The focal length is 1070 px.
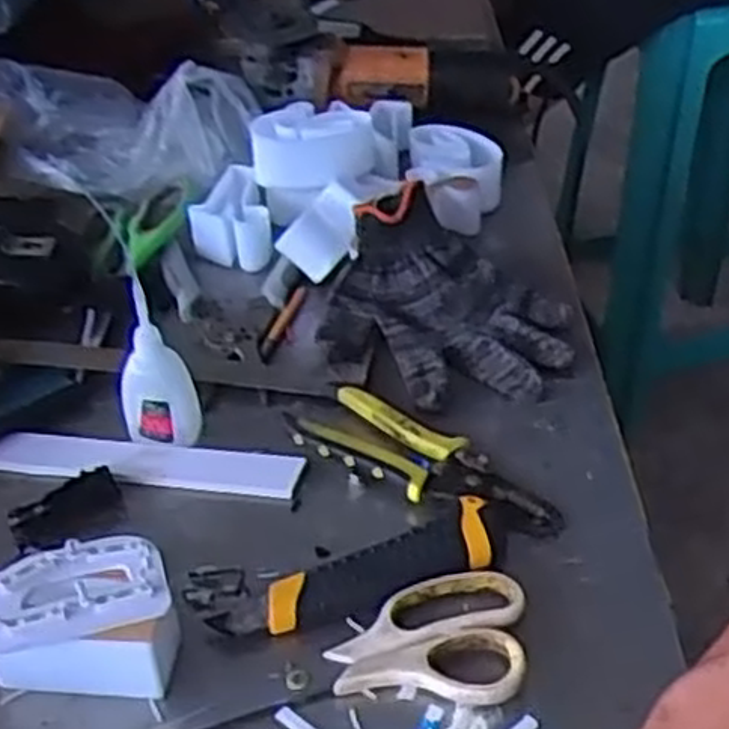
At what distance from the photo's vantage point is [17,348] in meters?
0.72

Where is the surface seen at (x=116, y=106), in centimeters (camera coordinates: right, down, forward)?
(-21.6, -22.5, 95.1)

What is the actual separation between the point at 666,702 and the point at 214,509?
0.35 m

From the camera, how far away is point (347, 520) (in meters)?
0.61

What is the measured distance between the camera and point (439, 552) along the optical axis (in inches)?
22.25

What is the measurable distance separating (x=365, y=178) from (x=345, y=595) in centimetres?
38.2

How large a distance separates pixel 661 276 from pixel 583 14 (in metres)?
0.64

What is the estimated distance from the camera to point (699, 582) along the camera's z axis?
156.9cm

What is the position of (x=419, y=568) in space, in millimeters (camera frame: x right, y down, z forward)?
(29, 107, 559)

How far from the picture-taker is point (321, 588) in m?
0.55

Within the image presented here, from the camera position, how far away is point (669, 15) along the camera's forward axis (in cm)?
141.7

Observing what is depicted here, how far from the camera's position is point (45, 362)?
27.97 inches

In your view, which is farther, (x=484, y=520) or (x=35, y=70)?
(x=35, y=70)

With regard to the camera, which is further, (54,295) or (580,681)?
(54,295)

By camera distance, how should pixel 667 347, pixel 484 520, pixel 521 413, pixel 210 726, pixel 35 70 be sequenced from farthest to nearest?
pixel 667 347, pixel 35 70, pixel 521 413, pixel 484 520, pixel 210 726

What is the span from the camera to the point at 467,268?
739mm

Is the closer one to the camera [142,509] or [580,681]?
[580,681]

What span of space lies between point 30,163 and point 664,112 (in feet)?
3.31

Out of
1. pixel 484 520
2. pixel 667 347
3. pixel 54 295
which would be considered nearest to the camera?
pixel 484 520

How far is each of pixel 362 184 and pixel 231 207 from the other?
0.10m

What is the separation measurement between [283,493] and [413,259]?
0.20 meters

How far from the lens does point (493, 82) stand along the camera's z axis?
1018mm

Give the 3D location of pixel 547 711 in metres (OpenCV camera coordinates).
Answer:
(0.086, 0.163, 0.497)
